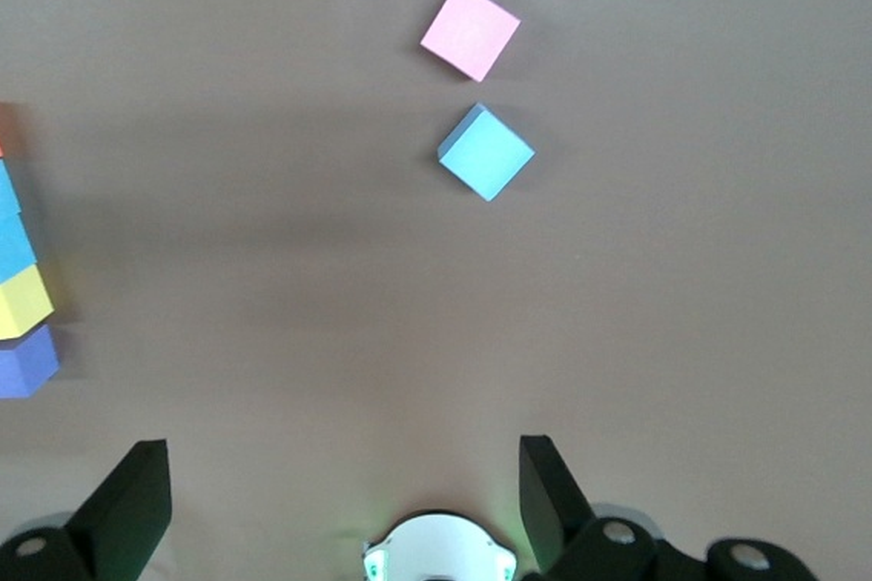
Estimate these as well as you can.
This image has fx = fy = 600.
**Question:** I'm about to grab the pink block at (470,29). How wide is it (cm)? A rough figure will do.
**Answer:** 6cm

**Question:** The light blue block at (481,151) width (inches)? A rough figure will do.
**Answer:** 3in

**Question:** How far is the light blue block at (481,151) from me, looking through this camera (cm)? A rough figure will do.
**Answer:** 53cm

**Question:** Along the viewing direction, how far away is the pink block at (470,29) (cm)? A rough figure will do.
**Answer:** 50cm

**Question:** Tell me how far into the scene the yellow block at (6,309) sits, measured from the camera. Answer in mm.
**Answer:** 609mm

